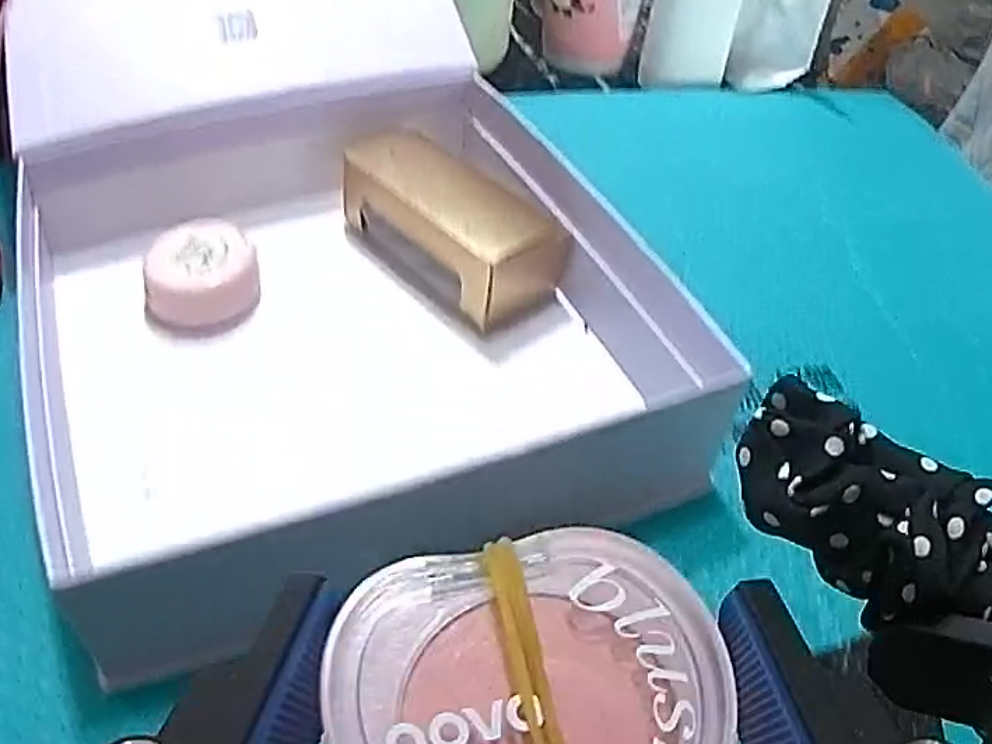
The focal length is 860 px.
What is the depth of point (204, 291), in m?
0.322
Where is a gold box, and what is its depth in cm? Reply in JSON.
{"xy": [482, 249], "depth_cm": 32.9}
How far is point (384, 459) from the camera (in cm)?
30.0
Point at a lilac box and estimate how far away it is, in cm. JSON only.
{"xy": [232, 3], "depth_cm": 36.5}
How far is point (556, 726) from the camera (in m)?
0.102
